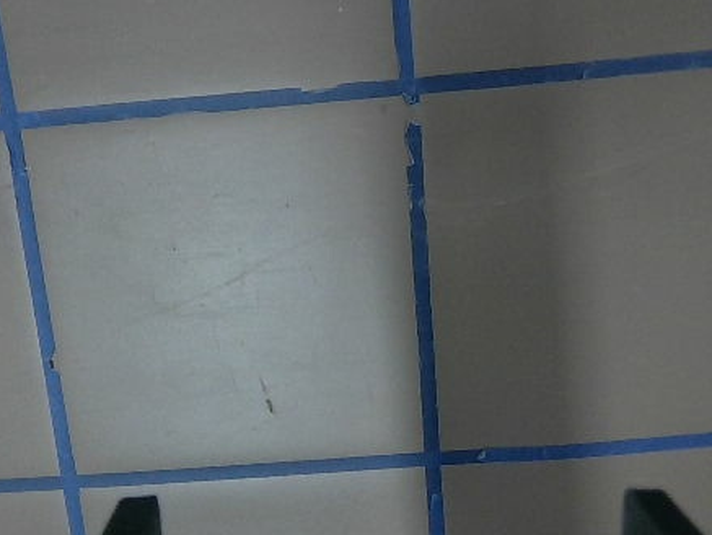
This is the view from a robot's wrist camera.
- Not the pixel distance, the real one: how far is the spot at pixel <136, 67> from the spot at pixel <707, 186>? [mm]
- Approximately 348 mm
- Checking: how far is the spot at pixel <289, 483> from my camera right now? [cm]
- Approximately 50.5 cm
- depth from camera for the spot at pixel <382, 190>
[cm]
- Approximately 45.7 cm
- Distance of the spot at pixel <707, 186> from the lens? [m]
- Approximately 0.458 m
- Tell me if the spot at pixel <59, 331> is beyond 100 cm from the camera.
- Nope
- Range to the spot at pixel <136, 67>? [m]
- Approximately 0.437 m
